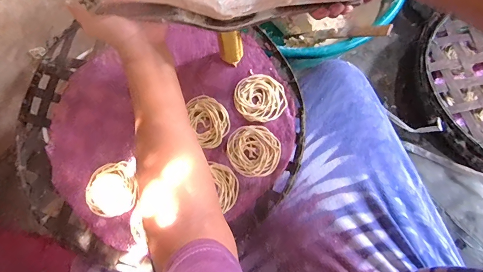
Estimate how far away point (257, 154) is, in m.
0.460
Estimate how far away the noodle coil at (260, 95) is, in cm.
47.7
